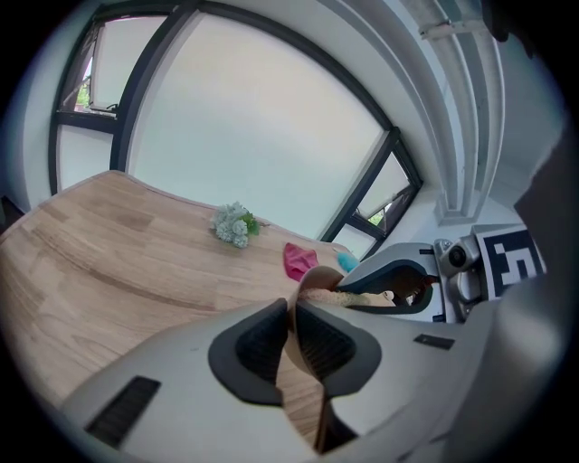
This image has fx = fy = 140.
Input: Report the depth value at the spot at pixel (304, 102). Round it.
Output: 64 cm
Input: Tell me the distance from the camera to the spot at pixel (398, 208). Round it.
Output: 144 cm
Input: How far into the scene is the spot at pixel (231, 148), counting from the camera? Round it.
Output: 68 cm
